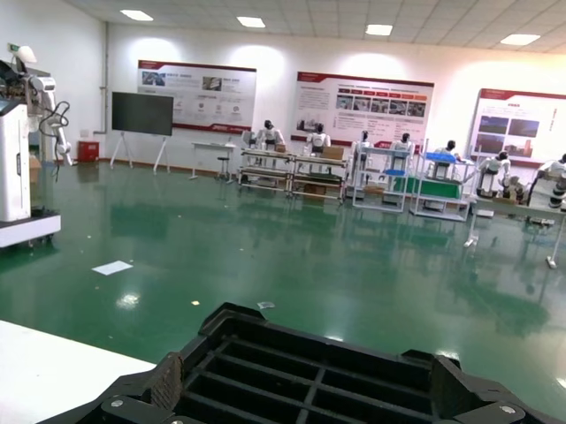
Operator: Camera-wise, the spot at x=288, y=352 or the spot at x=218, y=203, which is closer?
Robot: the spot at x=288, y=352
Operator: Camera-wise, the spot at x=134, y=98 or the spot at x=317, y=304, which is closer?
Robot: the spot at x=317, y=304
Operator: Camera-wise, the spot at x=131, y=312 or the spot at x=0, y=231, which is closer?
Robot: the spot at x=131, y=312
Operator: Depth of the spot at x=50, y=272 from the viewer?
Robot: approx. 8.1 ft
